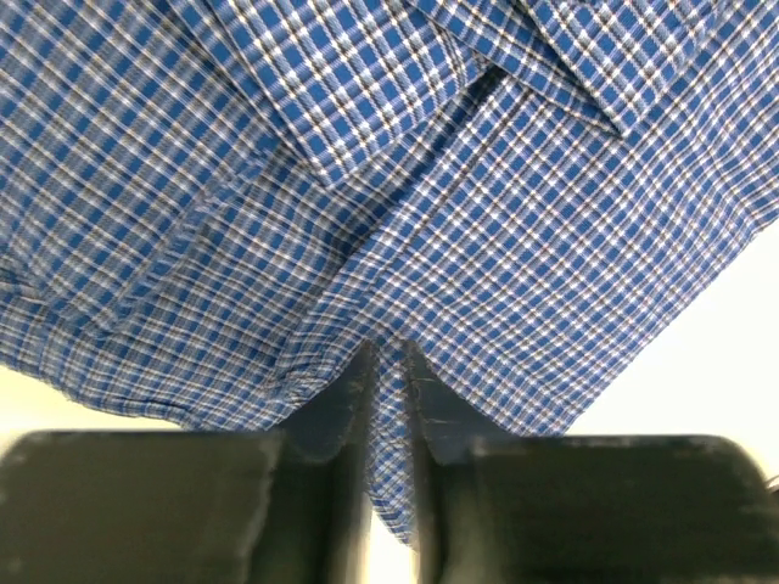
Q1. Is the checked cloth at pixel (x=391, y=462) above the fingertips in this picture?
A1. no

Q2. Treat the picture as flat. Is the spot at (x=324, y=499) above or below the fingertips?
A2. below

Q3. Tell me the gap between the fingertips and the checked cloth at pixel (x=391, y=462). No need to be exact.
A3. 7 centimeters

